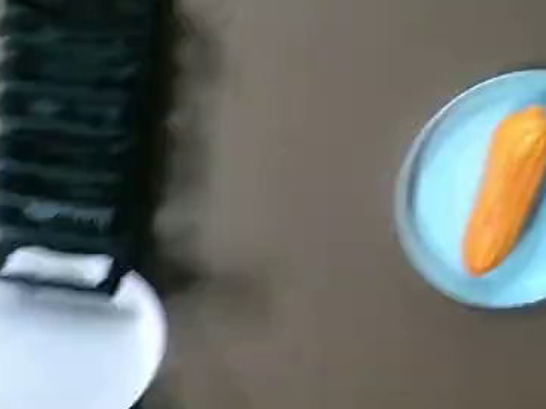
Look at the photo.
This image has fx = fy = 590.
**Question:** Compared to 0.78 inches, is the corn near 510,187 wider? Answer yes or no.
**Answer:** Yes

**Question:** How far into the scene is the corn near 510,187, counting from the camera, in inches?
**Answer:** Around 17.4 inches.

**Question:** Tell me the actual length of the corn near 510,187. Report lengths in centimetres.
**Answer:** 13.3 centimetres, roughly.

